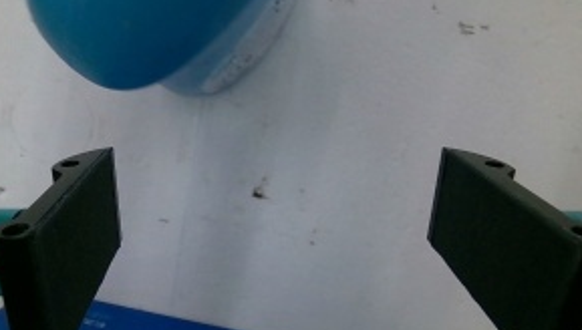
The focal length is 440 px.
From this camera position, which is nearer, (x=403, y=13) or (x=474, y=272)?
(x=474, y=272)

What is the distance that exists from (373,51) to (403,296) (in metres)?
0.144

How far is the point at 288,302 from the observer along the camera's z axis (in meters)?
0.264

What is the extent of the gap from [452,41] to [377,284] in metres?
0.144

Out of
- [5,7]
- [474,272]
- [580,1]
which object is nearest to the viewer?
[474,272]

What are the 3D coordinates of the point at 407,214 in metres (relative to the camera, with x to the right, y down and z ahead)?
(0.066, 0.028, 0.261)

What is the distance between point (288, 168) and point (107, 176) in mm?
156

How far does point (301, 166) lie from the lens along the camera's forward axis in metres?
0.253

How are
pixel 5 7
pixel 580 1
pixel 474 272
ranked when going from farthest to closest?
pixel 580 1 → pixel 5 7 → pixel 474 272

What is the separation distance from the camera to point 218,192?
9.92 inches

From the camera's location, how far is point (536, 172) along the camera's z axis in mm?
262

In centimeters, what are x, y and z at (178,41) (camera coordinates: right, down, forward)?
(-2.4, -2.6, 8.9)

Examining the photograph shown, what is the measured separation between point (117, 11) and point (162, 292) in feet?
0.697

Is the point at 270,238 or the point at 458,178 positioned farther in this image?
the point at 270,238

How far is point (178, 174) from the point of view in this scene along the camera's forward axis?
0.249 meters

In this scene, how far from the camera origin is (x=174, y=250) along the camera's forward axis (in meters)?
0.255

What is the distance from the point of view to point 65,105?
0.782ft

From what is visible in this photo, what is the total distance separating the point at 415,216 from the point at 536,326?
0.603 ft

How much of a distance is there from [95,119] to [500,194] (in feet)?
0.713

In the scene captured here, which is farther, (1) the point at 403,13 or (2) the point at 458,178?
(1) the point at 403,13

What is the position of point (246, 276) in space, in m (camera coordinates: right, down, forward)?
(-0.027, 0.067, 0.260)

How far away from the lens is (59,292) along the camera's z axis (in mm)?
72

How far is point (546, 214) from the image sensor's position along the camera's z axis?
0.264 feet
